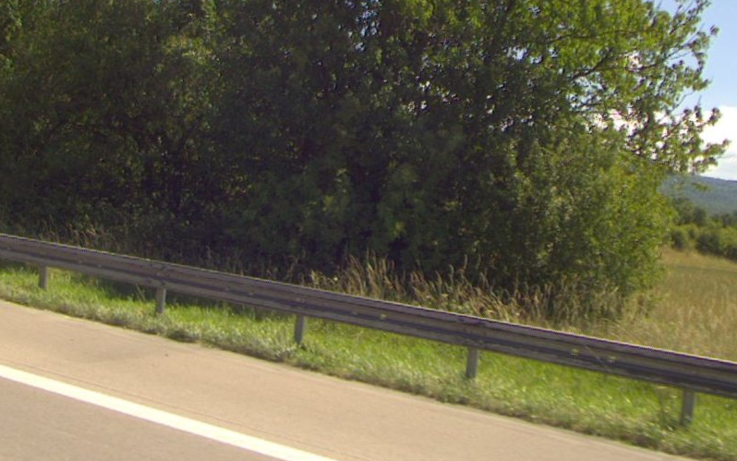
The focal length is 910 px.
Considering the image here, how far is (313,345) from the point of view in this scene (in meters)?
10.5

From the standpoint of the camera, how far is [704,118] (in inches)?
745

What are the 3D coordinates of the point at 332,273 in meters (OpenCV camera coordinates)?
(-0.61, 0.70, 15.26)

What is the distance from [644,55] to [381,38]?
16.9 ft

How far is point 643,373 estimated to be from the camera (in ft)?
28.0

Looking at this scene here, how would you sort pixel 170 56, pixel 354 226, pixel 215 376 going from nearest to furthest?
pixel 215 376 < pixel 354 226 < pixel 170 56

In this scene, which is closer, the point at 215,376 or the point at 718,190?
the point at 215,376

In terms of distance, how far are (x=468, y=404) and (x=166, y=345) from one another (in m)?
3.27

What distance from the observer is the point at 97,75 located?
17272 mm

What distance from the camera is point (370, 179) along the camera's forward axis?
52.5 feet

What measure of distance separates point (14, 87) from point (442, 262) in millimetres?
9027

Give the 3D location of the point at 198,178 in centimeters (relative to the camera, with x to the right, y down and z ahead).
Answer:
(-388, -114, 2037)

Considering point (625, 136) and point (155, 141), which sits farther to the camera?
point (155, 141)

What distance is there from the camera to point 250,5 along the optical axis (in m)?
15.7

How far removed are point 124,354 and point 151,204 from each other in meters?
9.75

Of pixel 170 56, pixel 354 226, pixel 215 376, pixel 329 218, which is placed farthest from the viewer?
pixel 170 56

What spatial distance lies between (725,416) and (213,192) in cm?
1280

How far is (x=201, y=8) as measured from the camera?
19852 millimetres

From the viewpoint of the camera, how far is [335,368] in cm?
932

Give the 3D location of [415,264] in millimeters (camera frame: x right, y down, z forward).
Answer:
(735, 529, 15171)

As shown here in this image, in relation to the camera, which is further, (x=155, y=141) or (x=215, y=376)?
(x=155, y=141)

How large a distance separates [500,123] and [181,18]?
9.02 m

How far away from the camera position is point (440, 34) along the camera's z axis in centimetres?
1611
